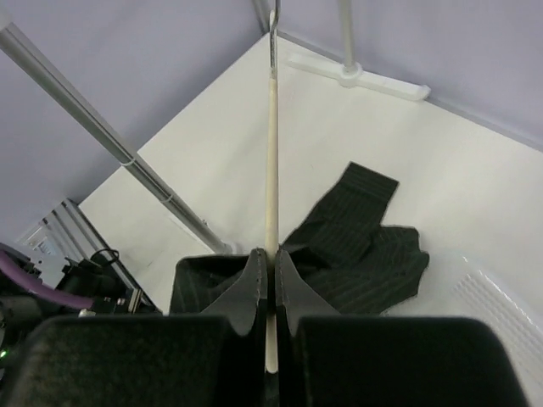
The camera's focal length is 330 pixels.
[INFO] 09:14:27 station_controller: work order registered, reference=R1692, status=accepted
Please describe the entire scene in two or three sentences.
A robot gripper with dark fingers is seen from above, in line with a pale, slender vertical rod with a metal hook at its top. Beneath it, a dark, crumpled piece of fabric with a ribbed section lies on a white surface beside a translucent, perforated plastic object. Metal poles, pale walls and some dark equipment with a purple cable surround the work area.

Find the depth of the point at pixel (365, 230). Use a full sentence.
Measured from the camera, the point at pixel (365, 230) is 24.4 inches away.

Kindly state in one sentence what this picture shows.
The picture shows a dark gripper and a pale, slender rod above a dark piece of fabric lying on a white surface.

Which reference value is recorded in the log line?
The recorded reference value is R1692.

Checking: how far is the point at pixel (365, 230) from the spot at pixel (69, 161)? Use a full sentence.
The distance separating the point at pixel (365, 230) and the spot at pixel (69, 161) is roughly 27.7 inches.

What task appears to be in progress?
The gripper appears to be handling a hanger-like object with a hook, possibly in order to hang the dark garment.

